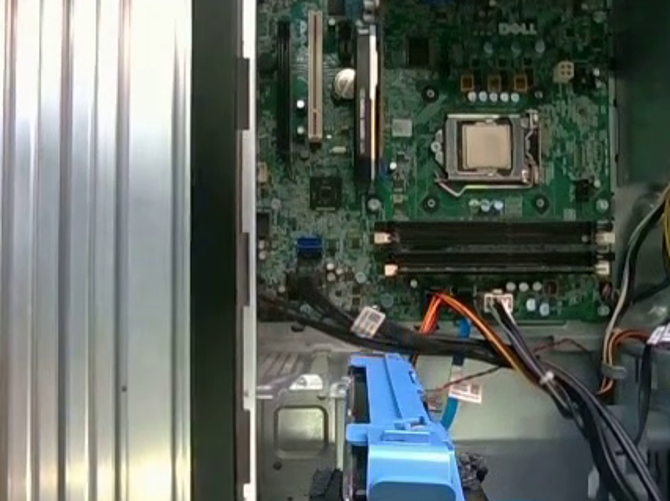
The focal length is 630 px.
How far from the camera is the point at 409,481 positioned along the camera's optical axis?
12.0 cm

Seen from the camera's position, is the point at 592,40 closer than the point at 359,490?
No

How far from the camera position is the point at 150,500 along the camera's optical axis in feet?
1.431

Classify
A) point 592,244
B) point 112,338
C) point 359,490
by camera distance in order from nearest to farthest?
point 359,490 < point 592,244 < point 112,338

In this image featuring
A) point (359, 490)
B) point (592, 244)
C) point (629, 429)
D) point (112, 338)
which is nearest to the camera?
point (359, 490)

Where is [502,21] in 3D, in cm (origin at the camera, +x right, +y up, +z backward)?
(11.6, 15.8, -42.5)

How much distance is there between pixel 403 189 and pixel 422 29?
0.366 feet

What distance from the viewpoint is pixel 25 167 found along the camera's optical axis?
1.455 ft

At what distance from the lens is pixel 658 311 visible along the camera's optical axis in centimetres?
42.3

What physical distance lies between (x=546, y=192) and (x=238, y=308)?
250mm

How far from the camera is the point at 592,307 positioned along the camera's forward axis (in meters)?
0.420

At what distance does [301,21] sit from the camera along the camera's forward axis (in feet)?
1.396

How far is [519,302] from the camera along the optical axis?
1.363 ft

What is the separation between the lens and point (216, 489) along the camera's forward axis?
0.262 m

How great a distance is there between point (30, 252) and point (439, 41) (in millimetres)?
320

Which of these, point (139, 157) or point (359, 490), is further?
point (139, 157)

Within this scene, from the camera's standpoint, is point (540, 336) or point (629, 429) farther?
point (540, 336)

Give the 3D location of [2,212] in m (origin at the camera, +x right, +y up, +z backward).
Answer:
(-0.233, 0.026, -0.443)

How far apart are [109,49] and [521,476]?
1.377ft

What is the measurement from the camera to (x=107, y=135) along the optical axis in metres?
0.444

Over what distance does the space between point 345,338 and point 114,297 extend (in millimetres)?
179

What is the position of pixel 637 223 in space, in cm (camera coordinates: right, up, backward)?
(21.3, 1.9, -42.9)

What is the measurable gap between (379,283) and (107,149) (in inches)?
8.37
